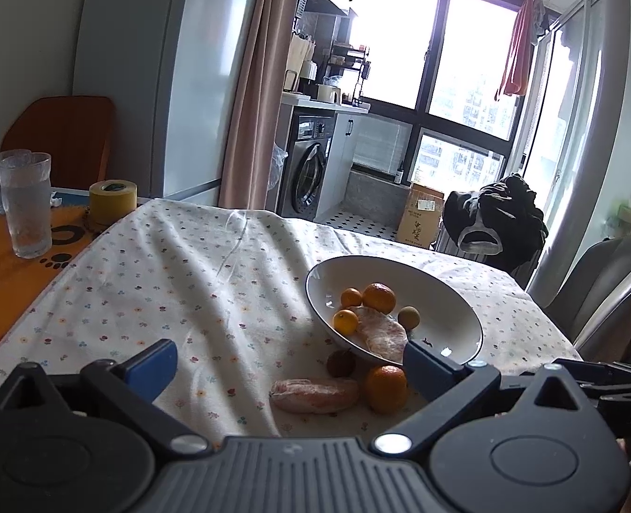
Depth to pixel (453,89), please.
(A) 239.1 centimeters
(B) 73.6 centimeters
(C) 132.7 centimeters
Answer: (A)
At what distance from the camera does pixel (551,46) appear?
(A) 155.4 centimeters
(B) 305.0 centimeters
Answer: (A)
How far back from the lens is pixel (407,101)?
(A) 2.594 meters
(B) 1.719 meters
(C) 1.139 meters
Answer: (A)
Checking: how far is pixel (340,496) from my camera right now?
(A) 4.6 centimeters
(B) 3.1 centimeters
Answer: (A)
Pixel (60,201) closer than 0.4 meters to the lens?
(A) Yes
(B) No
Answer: (B)
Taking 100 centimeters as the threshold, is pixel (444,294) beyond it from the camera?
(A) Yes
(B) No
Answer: (B)
